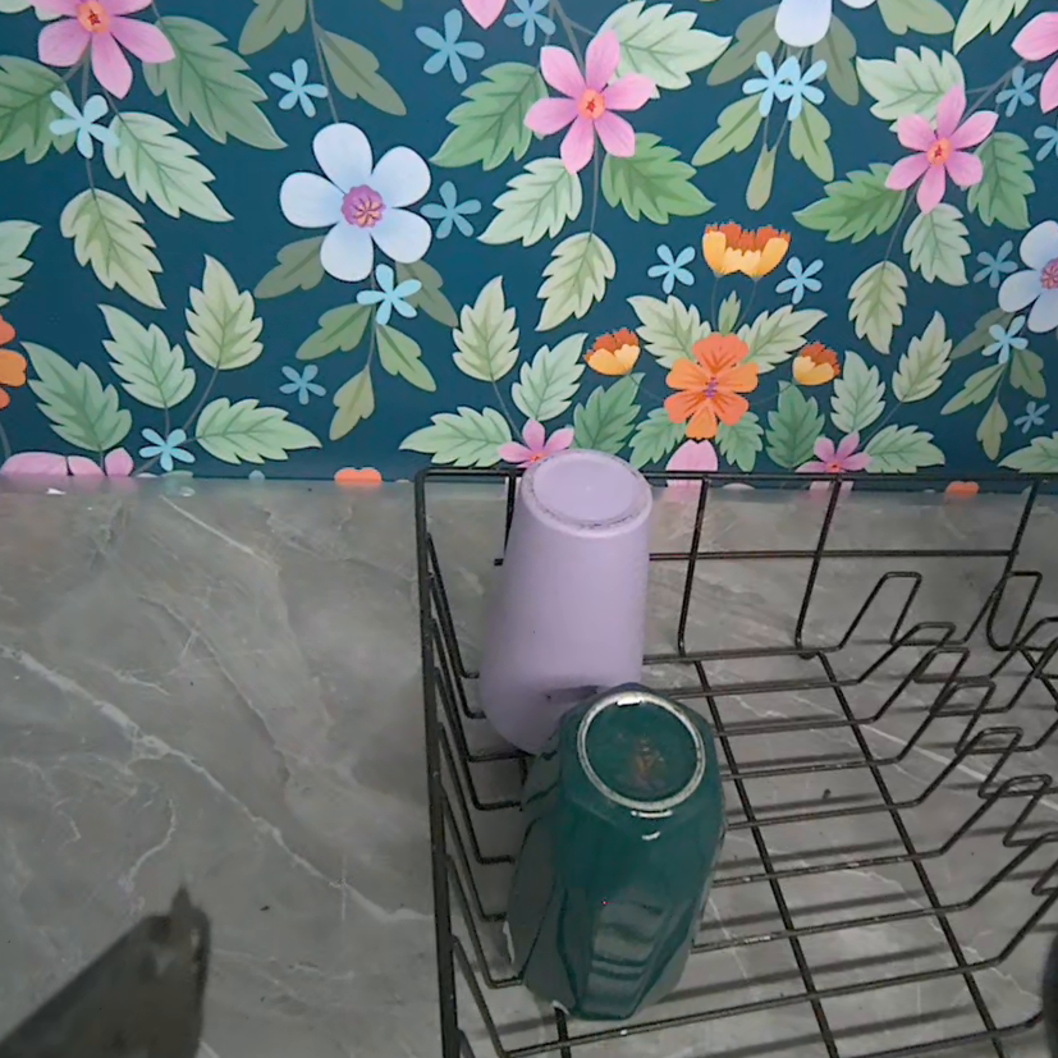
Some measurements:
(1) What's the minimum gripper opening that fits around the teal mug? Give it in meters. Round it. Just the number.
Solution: 0.07
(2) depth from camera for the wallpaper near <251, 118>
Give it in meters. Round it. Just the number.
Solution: 0.48
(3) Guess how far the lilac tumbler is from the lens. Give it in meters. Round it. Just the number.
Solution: 0.39
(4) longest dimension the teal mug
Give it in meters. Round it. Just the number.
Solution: 0.13
